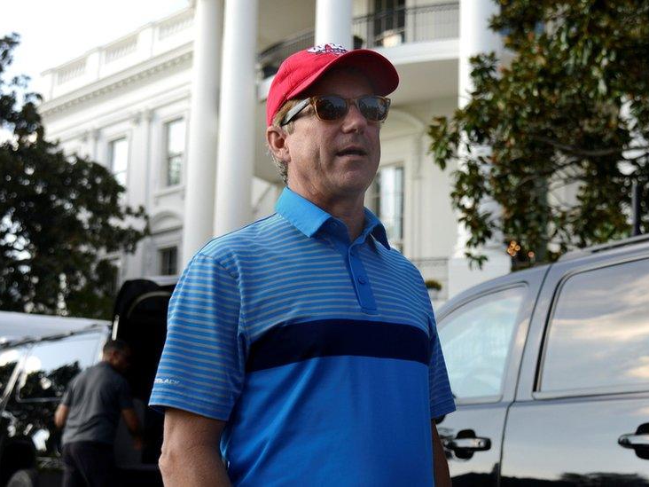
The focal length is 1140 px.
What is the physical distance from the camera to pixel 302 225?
7.68ft

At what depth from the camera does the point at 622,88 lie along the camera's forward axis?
31.0 ft

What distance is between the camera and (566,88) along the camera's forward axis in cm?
1045

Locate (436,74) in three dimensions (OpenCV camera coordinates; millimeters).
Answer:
(2205, -3329, 22313)

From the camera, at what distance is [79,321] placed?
53.3 ft

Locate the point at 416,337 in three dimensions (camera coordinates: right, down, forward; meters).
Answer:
(0.19, 0.20, 2.37)

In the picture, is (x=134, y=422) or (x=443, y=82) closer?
(x=134, y=422)

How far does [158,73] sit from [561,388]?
28.5 metres

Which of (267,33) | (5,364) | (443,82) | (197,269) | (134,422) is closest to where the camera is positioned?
(197,269)

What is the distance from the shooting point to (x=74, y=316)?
25.3 metres

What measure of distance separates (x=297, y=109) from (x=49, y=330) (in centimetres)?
1605

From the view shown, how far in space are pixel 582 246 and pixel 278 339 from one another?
9.39 meters

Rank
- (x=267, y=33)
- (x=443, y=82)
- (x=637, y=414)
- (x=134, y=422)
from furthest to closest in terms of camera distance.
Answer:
(x=267, y=33) → (x=443, y=82) → (x=134, y=422) → (x=637, y=414)

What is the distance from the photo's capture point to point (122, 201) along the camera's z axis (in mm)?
32072

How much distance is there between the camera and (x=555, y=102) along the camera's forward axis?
1053 cm

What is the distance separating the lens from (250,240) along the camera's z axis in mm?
2304

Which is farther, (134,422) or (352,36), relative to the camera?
(352,36)

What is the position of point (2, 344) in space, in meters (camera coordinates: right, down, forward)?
(-2.86, 0.90, 10.10)

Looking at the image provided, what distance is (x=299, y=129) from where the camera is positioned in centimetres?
242

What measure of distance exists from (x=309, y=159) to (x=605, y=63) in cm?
740

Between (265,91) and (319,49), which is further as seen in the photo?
(265,91)

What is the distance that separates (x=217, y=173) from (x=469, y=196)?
44.5 feet

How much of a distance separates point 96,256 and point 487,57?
17094 mm
